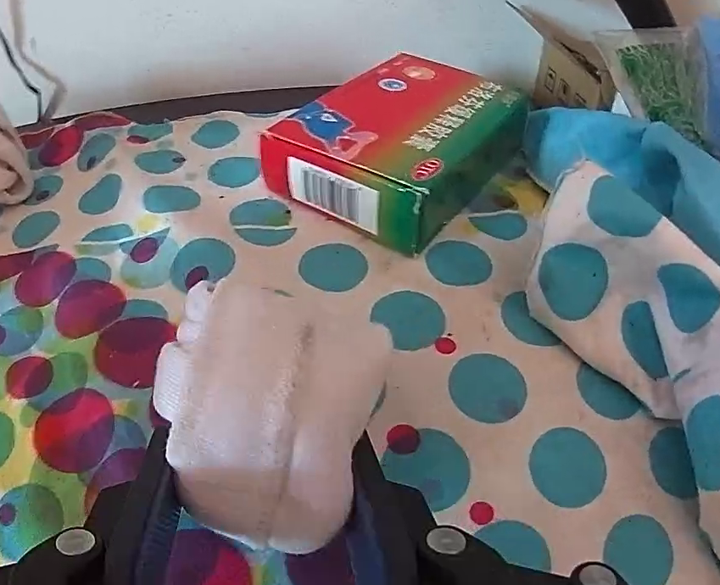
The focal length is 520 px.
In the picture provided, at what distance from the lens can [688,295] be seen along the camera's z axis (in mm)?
128

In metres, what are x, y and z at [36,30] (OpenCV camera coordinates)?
(-0.182, -0.160, 0.237)

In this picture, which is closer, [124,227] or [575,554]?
[575,554]

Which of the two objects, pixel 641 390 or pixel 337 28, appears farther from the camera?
pixel 337 28

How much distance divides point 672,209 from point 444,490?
0.12 meters

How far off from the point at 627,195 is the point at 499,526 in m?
0.10

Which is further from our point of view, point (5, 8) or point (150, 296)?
point (5, 8)

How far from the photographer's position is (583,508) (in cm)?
12.6

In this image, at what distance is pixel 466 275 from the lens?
0.18 m

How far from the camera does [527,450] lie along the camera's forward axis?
0.455ft

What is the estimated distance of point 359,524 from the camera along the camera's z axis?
91 millimetres

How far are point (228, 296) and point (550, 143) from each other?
0.17m

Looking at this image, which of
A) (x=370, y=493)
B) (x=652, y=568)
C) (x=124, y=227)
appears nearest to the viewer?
(x=370, y=493)

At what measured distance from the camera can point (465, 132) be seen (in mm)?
196

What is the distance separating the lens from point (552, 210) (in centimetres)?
15.4

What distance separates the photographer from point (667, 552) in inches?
4.56

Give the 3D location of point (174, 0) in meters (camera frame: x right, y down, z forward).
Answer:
(-0.096, -0.165, 0.245)

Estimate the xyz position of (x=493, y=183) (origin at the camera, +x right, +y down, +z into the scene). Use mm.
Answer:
(60, -48, 224)

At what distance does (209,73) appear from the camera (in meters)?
0.28

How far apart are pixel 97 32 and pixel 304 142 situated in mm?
170

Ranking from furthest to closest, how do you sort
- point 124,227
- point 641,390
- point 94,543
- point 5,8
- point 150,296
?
point 5,8, point 124,227, point 150,296, point 641,390, point 94,543

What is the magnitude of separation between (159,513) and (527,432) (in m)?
0.10

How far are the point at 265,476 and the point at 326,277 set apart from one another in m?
0.10
